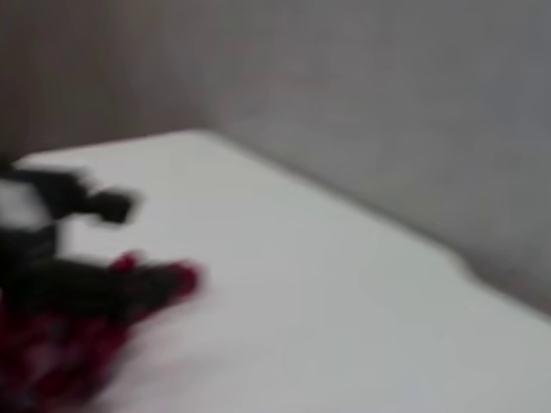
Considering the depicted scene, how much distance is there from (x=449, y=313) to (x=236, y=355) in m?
0.17

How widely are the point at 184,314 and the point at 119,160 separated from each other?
0.31 metres

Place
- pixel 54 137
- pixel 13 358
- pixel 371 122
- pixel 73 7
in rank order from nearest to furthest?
pixel 13 358
pixel 371 122
pixel 73 7
pixel 54 137

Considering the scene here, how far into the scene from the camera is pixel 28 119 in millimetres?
1384

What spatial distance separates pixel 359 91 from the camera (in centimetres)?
72.8

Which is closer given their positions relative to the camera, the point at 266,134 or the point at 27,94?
the point at 266,134

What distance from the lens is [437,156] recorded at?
67.3 cm

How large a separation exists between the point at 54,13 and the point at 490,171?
801 millimetres

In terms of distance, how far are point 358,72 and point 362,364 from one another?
305 millimetres

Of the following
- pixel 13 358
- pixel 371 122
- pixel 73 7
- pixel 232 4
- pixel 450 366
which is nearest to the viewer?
pixel 13 358

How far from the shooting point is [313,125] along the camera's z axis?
0.79m

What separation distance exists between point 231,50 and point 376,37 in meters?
0.22

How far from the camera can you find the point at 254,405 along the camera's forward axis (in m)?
0.47

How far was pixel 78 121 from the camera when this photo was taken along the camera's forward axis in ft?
4.03

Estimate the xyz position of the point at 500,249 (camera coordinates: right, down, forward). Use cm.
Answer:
(18.1, 3.5, 64.3)

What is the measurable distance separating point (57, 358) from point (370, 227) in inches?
13.88

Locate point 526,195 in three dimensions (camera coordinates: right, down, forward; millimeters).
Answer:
(193, -9, 612)

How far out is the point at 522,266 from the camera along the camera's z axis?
0.63 meters

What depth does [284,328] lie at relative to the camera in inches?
21.78

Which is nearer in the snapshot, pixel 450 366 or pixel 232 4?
pixel 450 366

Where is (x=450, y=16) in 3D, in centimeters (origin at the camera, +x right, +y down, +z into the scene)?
(13.8, -15.0, 63.1)

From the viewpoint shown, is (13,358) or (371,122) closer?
(13,358)

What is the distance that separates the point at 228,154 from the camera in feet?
2.84
